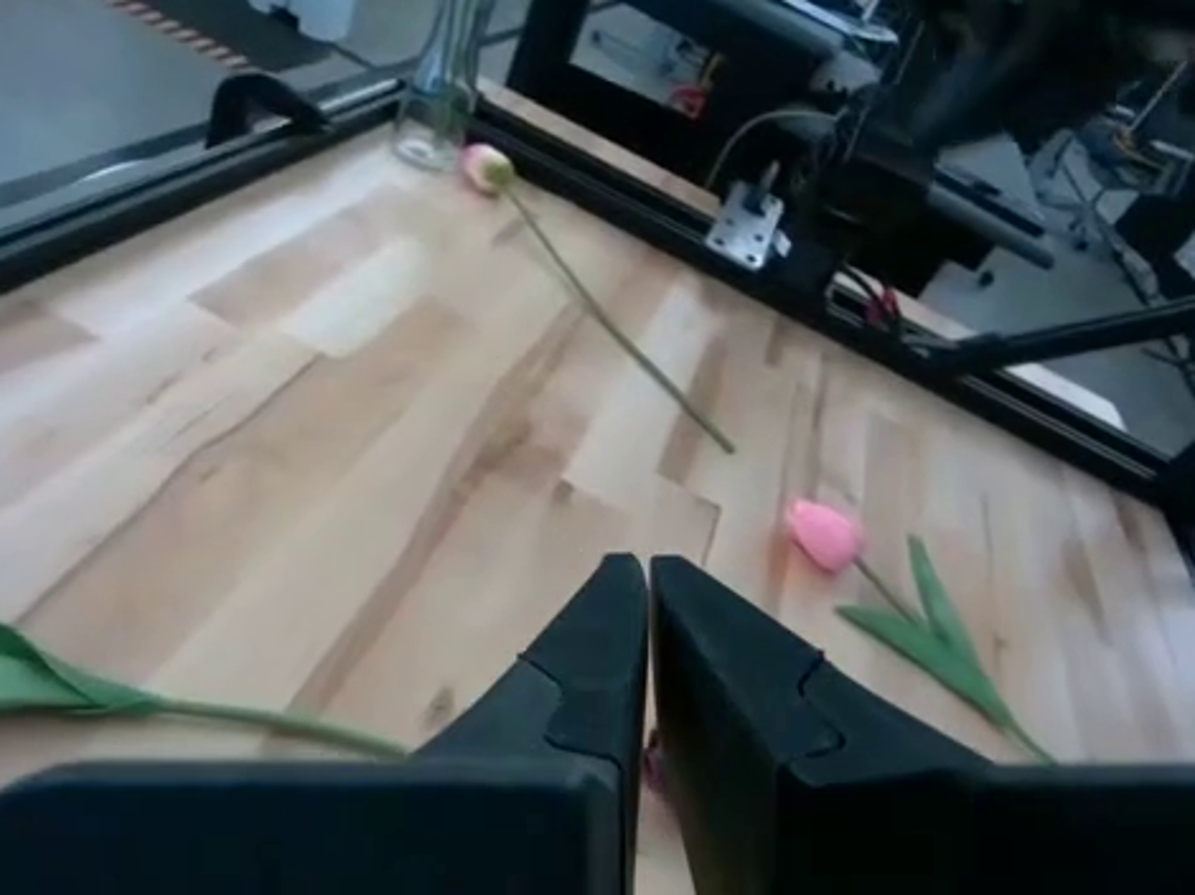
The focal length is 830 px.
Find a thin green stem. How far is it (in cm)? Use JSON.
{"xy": [593, 306], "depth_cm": 57.8}
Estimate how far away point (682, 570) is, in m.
0.099
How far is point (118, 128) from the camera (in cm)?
207.3
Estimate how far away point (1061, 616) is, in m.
0.514
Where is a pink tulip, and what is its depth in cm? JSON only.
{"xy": [830, 537], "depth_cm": 44.8}
